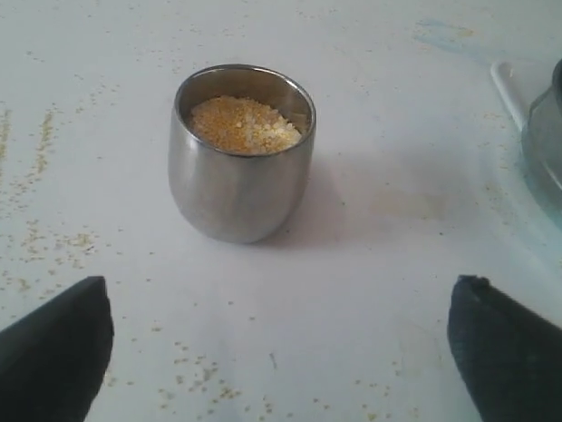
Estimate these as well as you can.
Q1. distance from camera to the spot at pixel 268,323? Tell me briefly.
A1. 22.1 cm from the camera.

Q2. How far does the camera sit from the spot at pixel 476,123? Answer in a sentence.
A2. It's roughly 35.1 cm from the lens.

Q3. What is the distance between the camera and the small rounded steel cup? Tell me briefly. If it isn't there, say "N/A".
A3. About 19.0 cm from the camera.

